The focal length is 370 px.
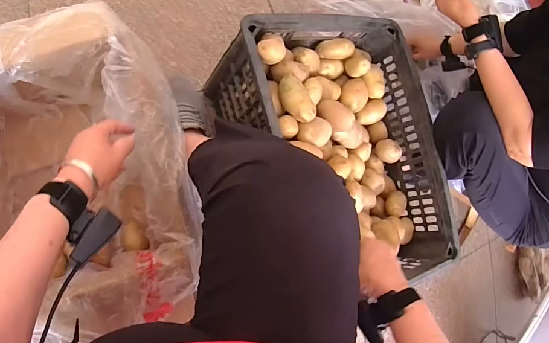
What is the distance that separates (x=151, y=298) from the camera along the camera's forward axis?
1.660ft

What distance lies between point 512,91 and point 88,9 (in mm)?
674

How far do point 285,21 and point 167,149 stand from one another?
0.919ft

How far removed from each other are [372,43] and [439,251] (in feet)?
1.423

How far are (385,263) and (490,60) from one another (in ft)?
1.230

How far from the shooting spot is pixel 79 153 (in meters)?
0.374

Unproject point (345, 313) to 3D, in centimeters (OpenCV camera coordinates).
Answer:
(7.6, 14.2, 35.5)

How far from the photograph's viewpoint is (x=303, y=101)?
1.822ft

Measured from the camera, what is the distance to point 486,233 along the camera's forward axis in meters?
1.084

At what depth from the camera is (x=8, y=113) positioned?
1.717 feet

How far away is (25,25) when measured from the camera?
0.505 m

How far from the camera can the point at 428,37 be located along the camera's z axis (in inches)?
36.48

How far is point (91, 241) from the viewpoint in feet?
1.160

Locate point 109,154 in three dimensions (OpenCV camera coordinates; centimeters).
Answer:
(-18.4, -2.2, 39.1)

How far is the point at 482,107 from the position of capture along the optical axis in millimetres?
541

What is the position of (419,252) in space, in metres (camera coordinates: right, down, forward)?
(0.291, 0.151, 0.688)

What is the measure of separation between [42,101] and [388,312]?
0.688 m
